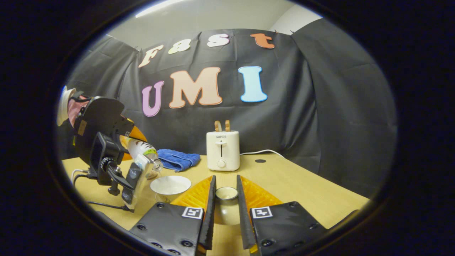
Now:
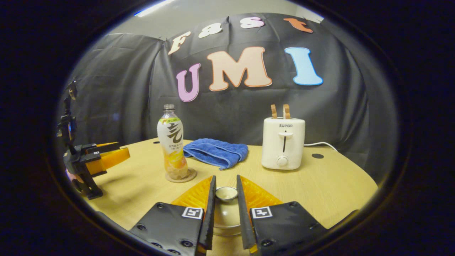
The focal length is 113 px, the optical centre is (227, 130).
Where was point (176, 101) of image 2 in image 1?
[140, 115]
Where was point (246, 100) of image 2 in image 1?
[199, 116]
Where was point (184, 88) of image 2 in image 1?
[148, 103]
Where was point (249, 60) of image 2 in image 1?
[204, 81]
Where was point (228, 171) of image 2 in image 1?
[182, 173]
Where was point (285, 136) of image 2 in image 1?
[221, 144]
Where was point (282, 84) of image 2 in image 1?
[231, 102]
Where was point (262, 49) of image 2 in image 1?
[218, 69]
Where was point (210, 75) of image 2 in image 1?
[170, 93]
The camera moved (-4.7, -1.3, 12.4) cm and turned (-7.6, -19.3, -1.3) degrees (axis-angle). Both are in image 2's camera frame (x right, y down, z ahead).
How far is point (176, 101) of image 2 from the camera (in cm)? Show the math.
Same point in image 1: (140, 115)
Lens distortion: too large to triangulate
Depth by eye ≈ 89.1 cm
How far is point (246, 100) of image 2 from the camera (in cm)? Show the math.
Same point in image 1: (199, 116)
Lens distortion: too large to triangulate
Depth by eye ≈ 64.8 cm
